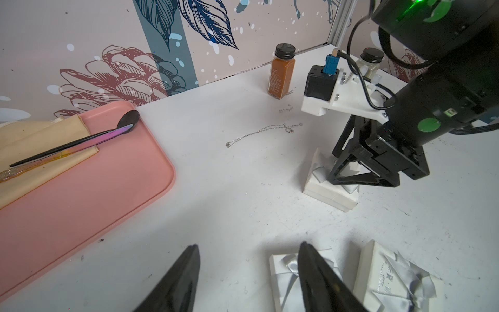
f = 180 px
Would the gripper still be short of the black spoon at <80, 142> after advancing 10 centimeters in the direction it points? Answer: Yes
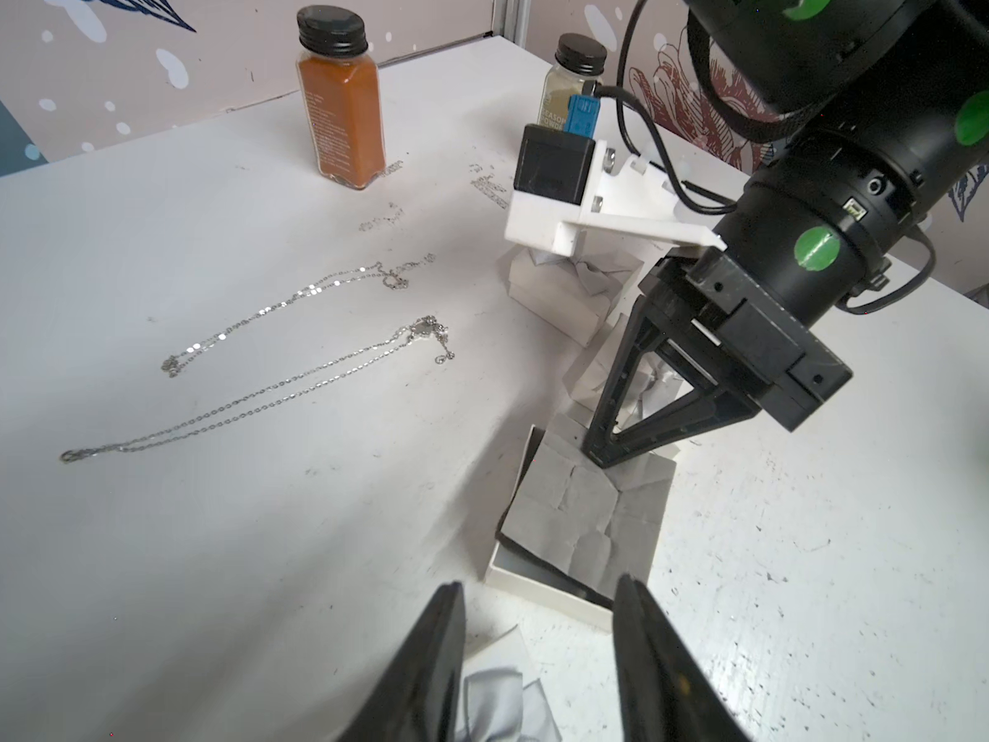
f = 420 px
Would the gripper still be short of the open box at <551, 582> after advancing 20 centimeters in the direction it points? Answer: No
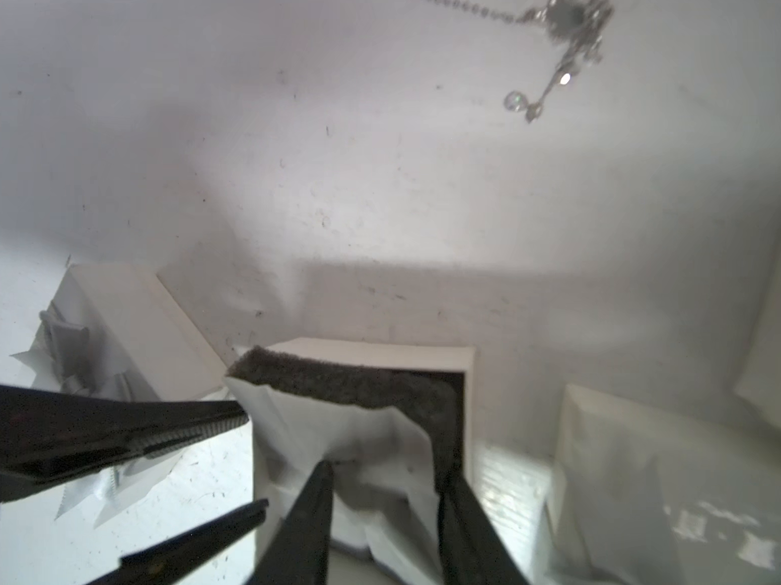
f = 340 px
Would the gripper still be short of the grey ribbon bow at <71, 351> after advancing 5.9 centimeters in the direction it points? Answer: No
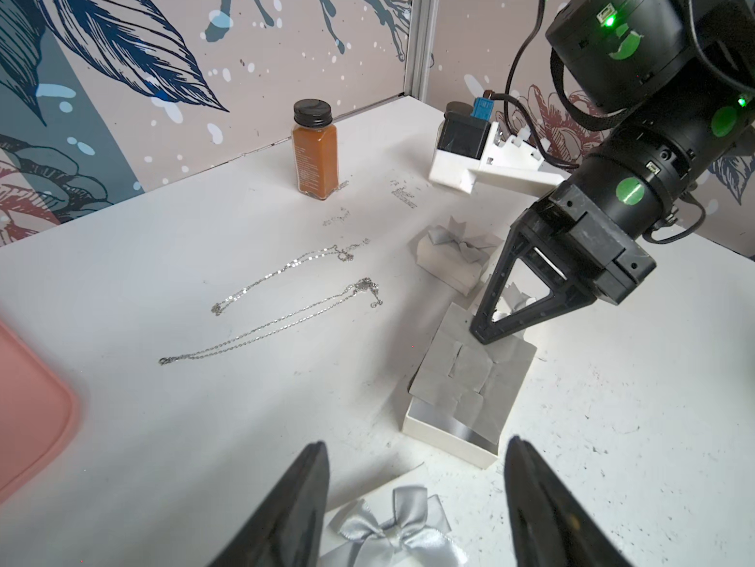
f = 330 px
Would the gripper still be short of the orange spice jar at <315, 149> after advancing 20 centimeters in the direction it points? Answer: Yes
